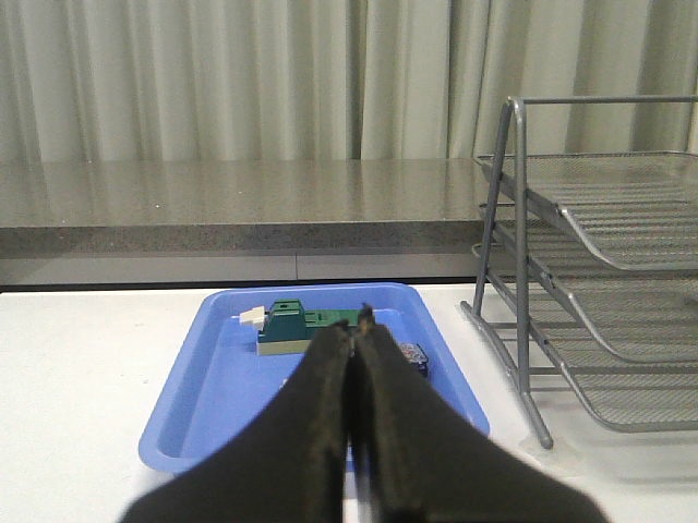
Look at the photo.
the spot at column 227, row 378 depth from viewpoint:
51.1 cm
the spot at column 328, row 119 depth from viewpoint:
122.9 cm
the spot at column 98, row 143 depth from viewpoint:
120.6 cm
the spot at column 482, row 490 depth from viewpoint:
6.1 cm
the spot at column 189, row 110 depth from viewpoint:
121.7 cm
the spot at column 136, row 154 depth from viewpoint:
124.0 cm
